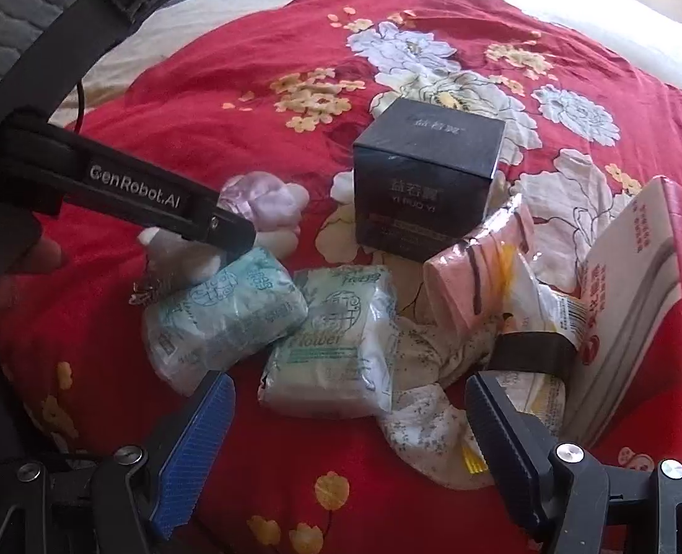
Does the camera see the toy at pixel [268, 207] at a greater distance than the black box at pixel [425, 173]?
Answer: yep
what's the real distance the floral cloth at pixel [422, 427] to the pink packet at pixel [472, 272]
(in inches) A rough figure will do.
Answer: I'd say 3 inches.
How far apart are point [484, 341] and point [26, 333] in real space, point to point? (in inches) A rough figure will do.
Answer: My estimate is 11 inches.
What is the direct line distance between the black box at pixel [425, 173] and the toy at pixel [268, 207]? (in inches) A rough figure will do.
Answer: Just about 3 inches.
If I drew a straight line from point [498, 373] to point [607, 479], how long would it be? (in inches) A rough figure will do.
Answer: About 4 inches.
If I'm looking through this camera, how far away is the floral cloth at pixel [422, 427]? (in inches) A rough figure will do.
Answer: About 6 inches.
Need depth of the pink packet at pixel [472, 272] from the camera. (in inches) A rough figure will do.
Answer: That's 7 inches.
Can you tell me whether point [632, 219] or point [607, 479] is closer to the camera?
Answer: Point [607, 479] sits closer.
